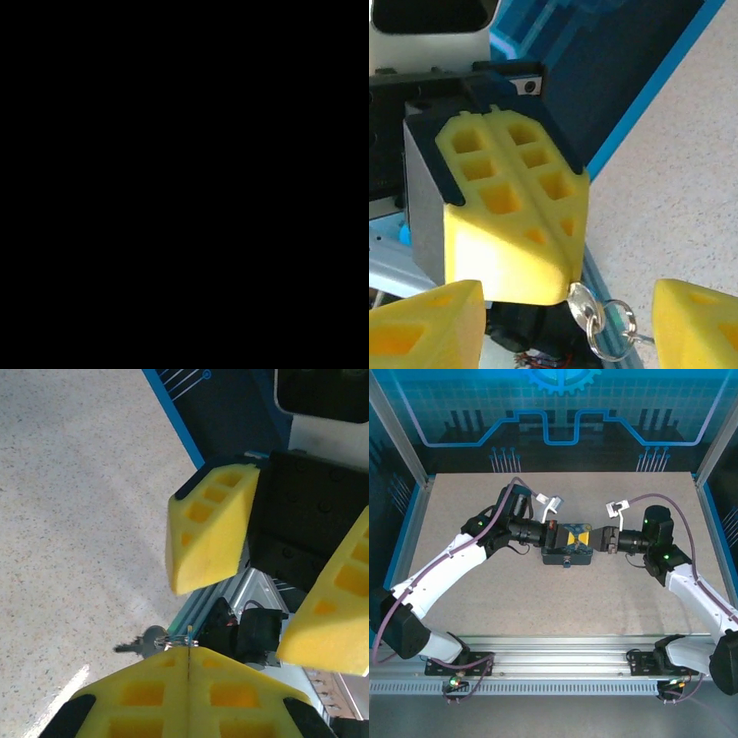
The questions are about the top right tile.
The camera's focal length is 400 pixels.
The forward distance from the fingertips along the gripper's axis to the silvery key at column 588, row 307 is 1 centimeter.
